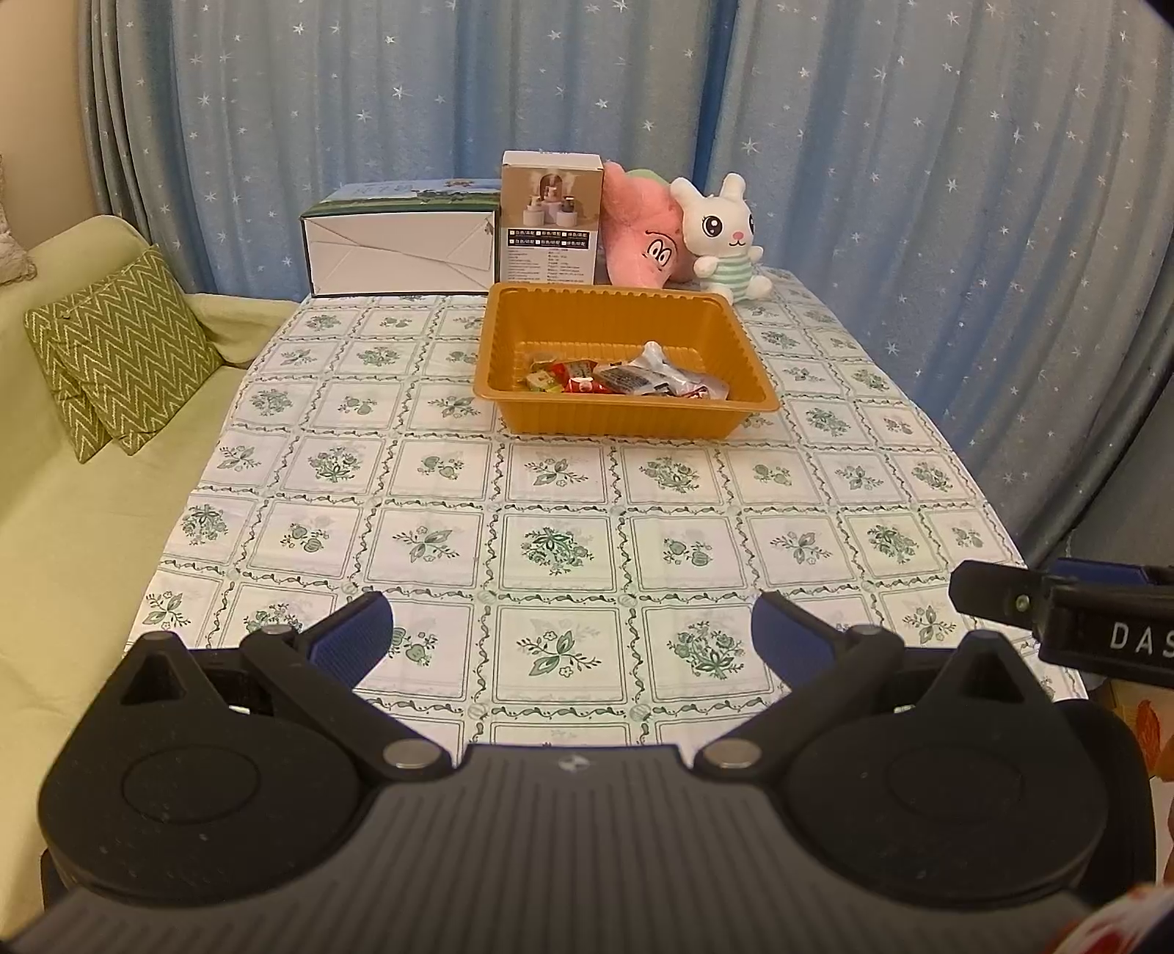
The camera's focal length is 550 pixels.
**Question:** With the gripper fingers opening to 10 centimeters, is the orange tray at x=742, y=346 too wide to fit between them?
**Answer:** Yes.

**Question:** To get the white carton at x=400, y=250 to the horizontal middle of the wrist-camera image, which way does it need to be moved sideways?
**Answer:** Right.

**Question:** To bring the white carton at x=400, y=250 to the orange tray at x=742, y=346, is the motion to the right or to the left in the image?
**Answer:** Right.

